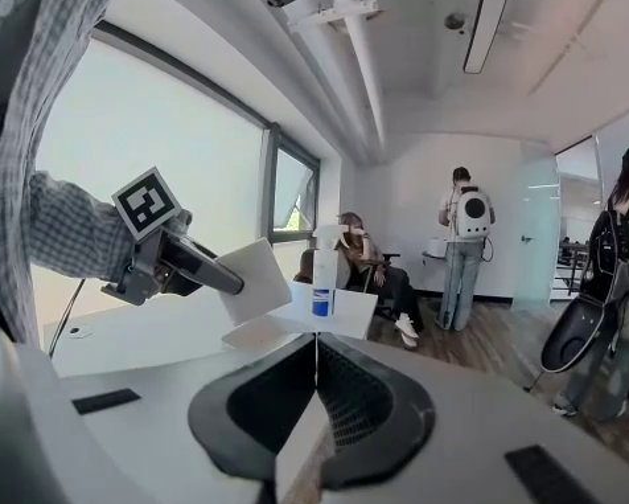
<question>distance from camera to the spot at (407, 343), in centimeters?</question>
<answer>163.1</answer>
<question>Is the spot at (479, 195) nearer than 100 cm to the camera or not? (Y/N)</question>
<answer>N</answer>
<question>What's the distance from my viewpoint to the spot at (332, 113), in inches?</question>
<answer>62.6</answer>
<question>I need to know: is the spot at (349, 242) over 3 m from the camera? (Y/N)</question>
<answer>N</answer>
